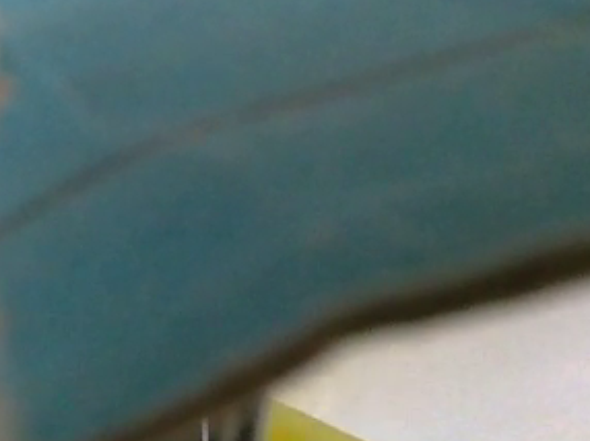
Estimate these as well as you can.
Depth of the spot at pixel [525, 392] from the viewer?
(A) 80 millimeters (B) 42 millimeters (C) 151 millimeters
C
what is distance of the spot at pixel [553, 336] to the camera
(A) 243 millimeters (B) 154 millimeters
B
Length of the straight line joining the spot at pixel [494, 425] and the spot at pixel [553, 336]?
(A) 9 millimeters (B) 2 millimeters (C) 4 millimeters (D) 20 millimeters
D
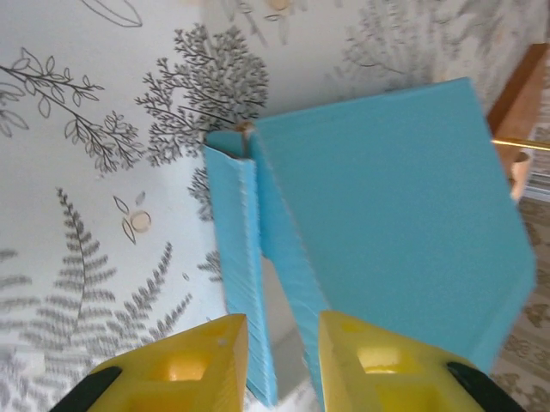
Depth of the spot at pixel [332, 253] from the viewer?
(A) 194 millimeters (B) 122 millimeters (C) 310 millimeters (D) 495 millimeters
B
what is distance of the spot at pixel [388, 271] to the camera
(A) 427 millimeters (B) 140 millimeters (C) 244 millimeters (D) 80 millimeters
B
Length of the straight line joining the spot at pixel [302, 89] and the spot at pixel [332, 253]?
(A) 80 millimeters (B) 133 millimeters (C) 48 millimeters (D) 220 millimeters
A
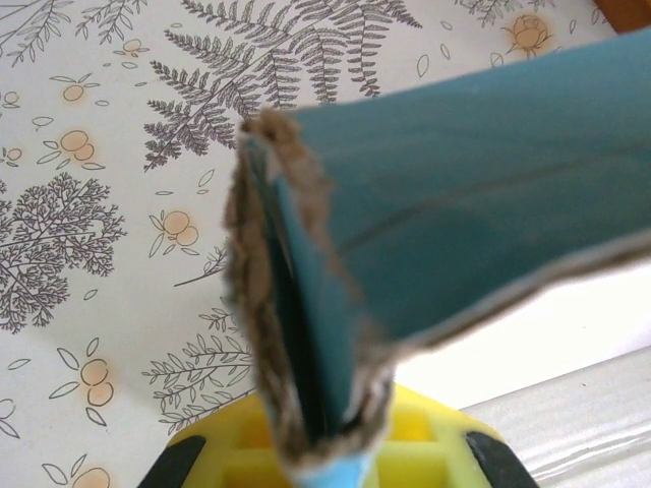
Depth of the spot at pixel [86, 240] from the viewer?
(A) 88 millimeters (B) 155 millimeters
B
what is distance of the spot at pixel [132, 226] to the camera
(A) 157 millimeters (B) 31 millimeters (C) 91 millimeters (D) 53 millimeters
A
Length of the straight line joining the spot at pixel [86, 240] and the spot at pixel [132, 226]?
18 millimeters
